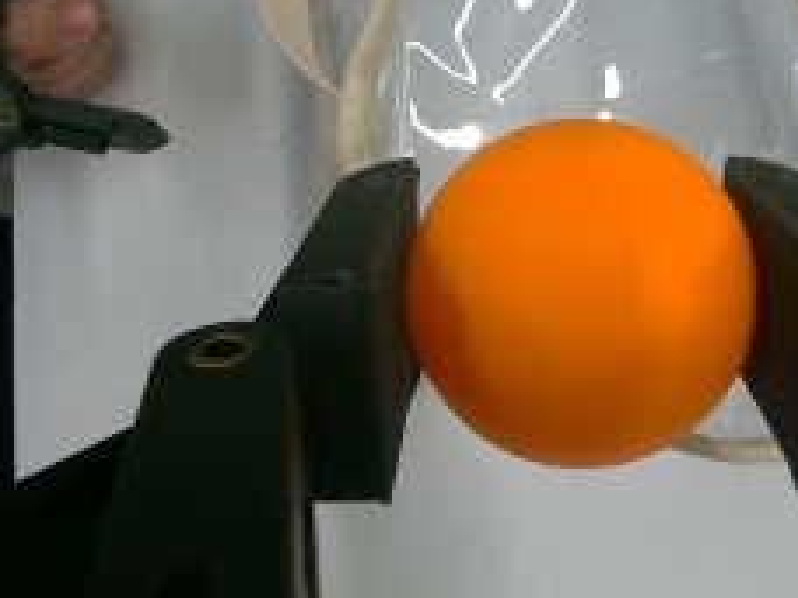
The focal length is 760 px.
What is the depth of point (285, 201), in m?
0.356
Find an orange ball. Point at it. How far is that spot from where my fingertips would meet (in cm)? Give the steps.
Where the fingertips would meet: pixel (576, 281), depth ≈ 11.2 cm
Orange ball: pixel (582, 267), depth ≈ 8.7 cm
Forward = object depth - fingertip depth = 8.7 - 11.2 = -2.5 cm
Right of the fingertips ≈ -0.1 cm
Down from the fingertips ≈ -0.3 cm
Straight-line distance = √(forward² + right² + down²) = √((-2.5)² + (-0.1)² + (-0.3)²) = 2.5 cm
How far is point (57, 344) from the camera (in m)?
0.345
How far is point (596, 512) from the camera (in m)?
0.317
